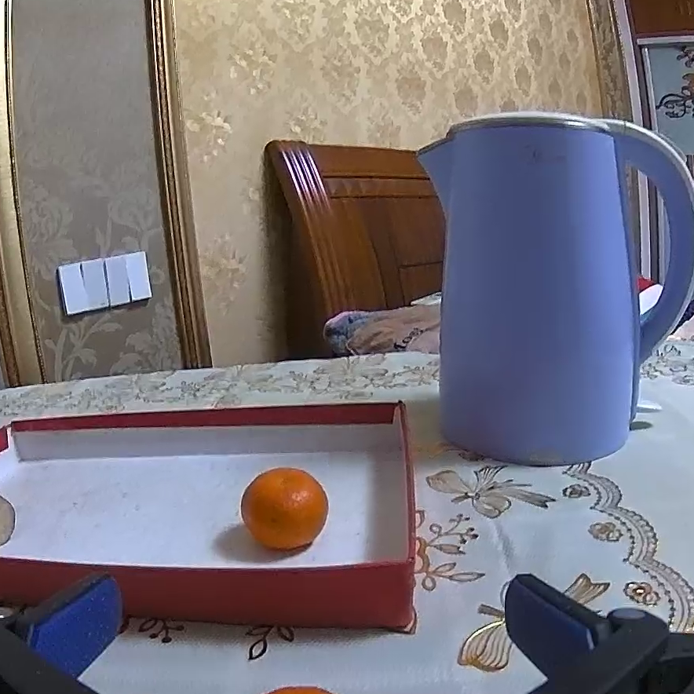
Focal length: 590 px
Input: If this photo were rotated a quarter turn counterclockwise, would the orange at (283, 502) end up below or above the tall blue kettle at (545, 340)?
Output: below
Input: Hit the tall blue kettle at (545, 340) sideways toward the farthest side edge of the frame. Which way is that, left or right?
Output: left
